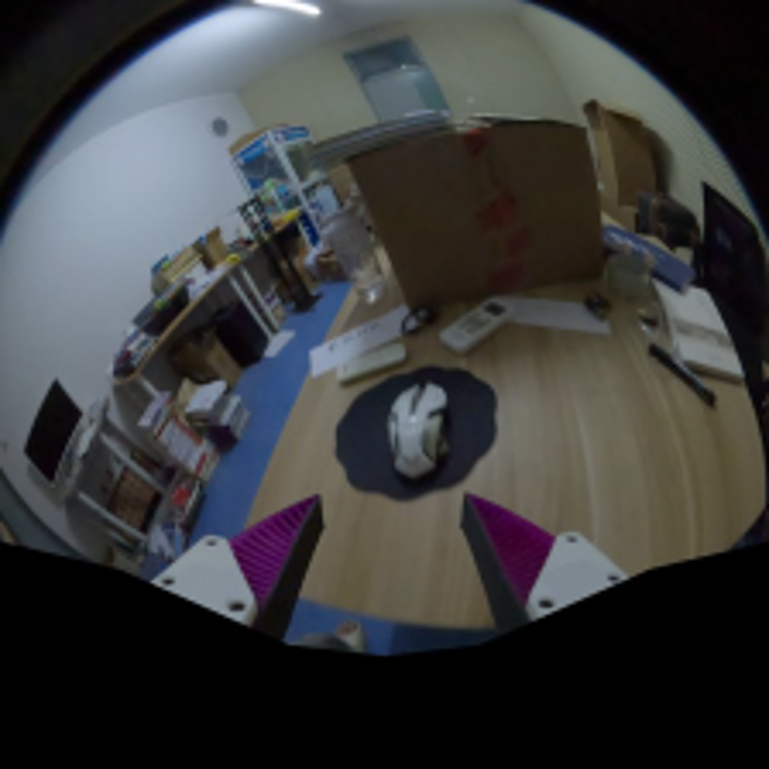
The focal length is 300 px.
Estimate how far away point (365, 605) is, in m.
0.241
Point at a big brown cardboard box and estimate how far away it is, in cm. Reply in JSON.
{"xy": [506, 207], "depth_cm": 39.1}
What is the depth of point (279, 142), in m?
2.288
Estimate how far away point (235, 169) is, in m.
2.464
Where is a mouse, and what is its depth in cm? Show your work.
Pixel: (417, 413)
Endpoints: (389, 432), (444, 432)
Apparent size = 444 - 389 = 55 px
Actual size ≈ 6.1 cm
Distance = focal length × actual size / apparent size = 300 × 6.1 / 55 = 33.3 cm
